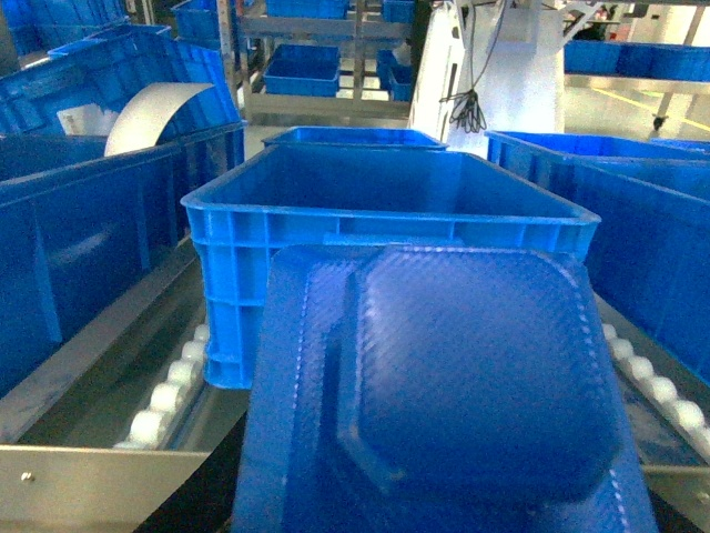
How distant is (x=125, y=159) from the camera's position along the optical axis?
1.720ft

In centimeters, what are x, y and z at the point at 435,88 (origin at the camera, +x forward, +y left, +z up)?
(147.2, -23.1, 62.5)

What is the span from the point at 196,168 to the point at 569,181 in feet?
2.058

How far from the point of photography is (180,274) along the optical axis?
57.6 cm

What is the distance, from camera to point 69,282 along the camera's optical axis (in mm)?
436

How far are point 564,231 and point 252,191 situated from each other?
332 mm

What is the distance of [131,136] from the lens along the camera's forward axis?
2.091ft

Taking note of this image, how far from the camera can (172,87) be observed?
2.215 ft

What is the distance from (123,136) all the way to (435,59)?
115.8cm

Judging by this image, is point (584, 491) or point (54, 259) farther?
point (54, 259)

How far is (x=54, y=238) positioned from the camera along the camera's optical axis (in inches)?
16.09

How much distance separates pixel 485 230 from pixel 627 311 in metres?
0.322

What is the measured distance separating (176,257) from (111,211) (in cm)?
13.0

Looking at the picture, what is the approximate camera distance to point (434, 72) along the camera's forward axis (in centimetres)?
149.3

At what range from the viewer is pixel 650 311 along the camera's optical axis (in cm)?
50.3

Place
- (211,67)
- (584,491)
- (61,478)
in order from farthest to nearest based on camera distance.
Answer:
(211,67)
(61,478)
(584,491)

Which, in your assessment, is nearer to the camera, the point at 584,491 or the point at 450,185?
the point at 584,491

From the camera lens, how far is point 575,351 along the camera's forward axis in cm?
7.2

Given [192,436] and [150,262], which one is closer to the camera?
[192,436]

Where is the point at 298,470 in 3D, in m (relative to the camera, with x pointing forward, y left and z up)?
(0.066, 0.010, -0.029)

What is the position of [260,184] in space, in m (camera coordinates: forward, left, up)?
(0.549, 0.128, 0.114)

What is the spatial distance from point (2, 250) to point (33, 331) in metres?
0.083

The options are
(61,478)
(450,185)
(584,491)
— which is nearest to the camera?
(584,491)
